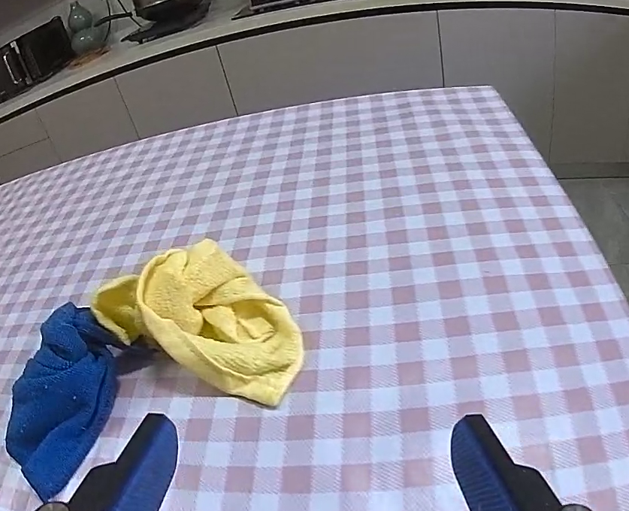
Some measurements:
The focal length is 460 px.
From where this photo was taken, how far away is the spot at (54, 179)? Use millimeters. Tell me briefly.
From the lens, the spot at (54, 179) is about 563 millimeters away.
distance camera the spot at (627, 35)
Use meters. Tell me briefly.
The z-distance from the camera to the spot at (627, 35) is 1.289 meters.
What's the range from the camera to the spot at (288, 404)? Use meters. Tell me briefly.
The z-distance from the camera to the spot at (288, 404) is 0.235 meters.
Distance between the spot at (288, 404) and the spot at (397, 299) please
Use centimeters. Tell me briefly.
The distance separating the spot at (288, 404) and the spot at (397, 299) is roughly 9.3 centimeters.
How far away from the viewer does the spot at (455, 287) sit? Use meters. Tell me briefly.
In camera coordinates, the spot at (455, 287) has a depth of 0.274 meters.
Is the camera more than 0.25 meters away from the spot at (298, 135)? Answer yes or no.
Yes
